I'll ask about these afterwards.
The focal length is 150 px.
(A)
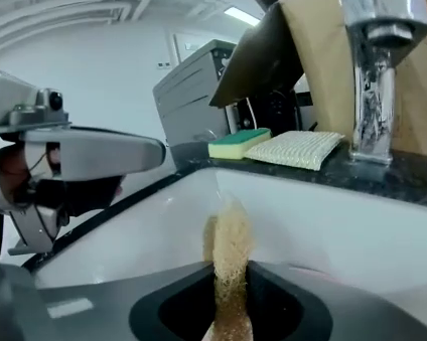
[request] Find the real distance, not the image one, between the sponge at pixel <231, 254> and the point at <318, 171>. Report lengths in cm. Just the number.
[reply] 10.8
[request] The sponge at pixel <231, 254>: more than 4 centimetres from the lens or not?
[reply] Yes.
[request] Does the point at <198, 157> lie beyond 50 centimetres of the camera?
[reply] No.
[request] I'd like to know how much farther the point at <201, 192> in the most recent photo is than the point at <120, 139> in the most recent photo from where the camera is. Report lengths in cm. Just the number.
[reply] 14.3
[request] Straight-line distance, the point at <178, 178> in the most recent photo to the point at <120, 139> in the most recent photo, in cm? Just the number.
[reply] 13.3
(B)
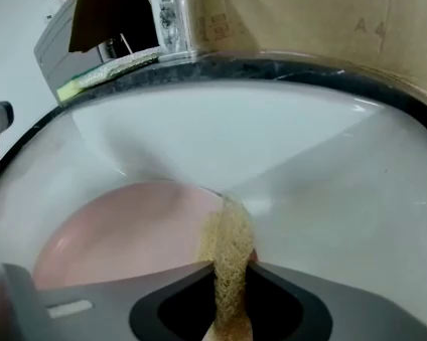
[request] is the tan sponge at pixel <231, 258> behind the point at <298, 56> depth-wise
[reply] No.
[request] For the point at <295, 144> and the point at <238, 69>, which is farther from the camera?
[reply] point at <295, 144>
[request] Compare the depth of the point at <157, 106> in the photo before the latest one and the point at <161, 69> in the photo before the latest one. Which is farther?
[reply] point at <161, 69> in the photo before the latest one
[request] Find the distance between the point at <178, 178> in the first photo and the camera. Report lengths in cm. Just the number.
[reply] 22.6
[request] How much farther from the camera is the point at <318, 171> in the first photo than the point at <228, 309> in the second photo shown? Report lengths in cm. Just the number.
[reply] 4.7
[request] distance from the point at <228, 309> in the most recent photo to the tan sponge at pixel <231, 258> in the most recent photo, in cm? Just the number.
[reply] 3.5
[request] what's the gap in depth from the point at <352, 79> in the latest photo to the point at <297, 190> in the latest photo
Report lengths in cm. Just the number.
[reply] 6.7
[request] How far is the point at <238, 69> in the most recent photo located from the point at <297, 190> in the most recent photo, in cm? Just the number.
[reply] 11.7
